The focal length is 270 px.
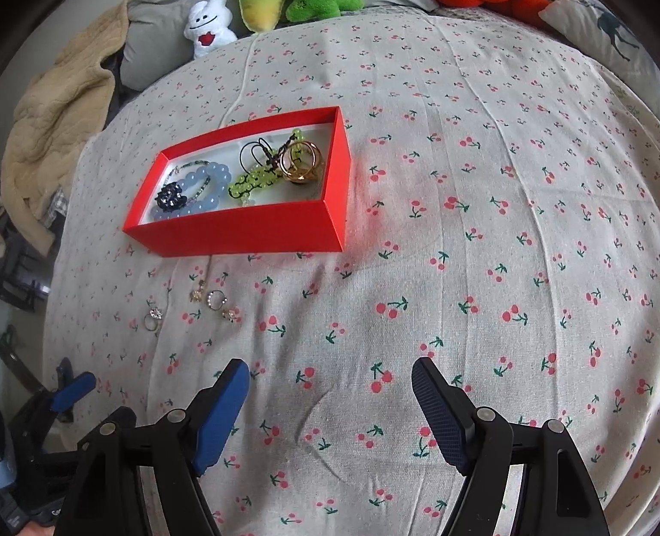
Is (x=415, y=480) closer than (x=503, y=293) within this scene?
Yes

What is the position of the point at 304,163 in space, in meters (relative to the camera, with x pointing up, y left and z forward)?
(0.068, 0.016, 0.161)

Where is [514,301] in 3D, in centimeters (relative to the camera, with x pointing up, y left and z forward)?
(-1.8, -11.3, 13.4)

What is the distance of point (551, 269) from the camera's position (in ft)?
0.439

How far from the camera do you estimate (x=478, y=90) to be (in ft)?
0.724

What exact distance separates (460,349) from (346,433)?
80mm

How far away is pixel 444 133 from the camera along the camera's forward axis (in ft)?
0.645

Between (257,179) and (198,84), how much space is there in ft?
1.110

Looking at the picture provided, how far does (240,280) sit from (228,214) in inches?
2.26

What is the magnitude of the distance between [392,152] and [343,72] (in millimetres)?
158

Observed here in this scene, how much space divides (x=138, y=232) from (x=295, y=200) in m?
0.132

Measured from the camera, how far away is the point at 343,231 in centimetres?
18.1

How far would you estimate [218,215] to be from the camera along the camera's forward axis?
14.7 cm

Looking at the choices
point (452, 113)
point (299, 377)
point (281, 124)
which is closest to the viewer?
point (299, 377)

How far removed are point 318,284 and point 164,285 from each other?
0.143 metres

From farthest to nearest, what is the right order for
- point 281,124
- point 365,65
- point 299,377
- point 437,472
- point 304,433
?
point 365,65
point 281,124
point 299,377
point 304,433
point 437,472

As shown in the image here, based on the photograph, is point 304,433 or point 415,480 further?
point 304,433

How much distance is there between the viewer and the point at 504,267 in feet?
0.470

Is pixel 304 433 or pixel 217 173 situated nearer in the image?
pixel 304 433

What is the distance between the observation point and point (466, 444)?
5.7 centimetres

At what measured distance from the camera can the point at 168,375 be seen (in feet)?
0.549

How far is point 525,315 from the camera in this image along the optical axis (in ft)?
0.422

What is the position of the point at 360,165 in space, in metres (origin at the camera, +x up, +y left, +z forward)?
(0.084, -0.025, 0.204)
